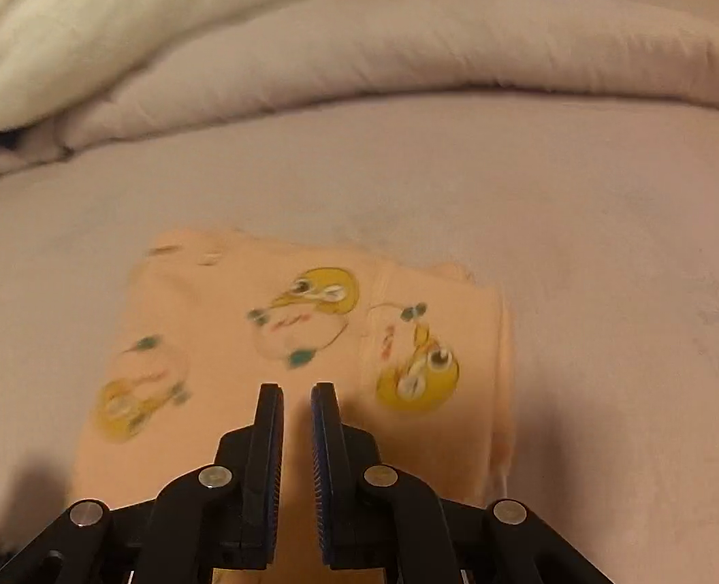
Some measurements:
Query: i need the depth for the surface at 631,120
Result: 26.7 centimeters
Query: i need the depth for the surface at 243,354
Result: 17.5 centimeters
Query: i need the depth for the rolled duvet @ 437,47
Result: 29.1 centimeters
Query: i need the depth for the surface at 136,104
Result: 37.5 centimeters
Query: i need the depth for the surface at 1,350
Result: 24.1 centimeters
Query: i need the depth for the surface at 34,416
Result: 19.8 centimeters
Query: Give me the depth of the surface at 29,140.
Result: 42.4 centimeters
